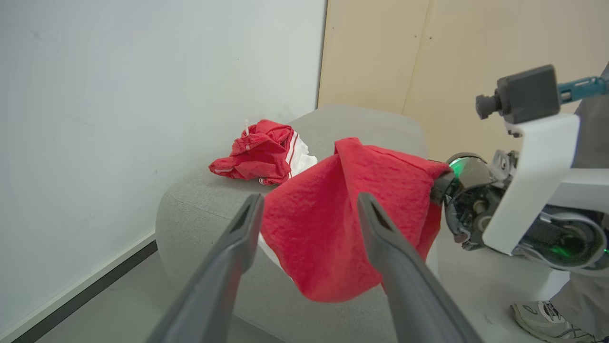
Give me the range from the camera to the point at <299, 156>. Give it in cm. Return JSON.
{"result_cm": 51.0}
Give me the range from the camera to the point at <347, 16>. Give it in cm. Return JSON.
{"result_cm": 126.7}
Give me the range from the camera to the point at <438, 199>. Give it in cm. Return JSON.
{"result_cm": 17.9}
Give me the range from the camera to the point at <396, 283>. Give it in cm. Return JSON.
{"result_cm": 6.9}
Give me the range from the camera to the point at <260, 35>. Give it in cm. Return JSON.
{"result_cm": 90.8}
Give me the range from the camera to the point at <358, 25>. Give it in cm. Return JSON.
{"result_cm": 126.7}
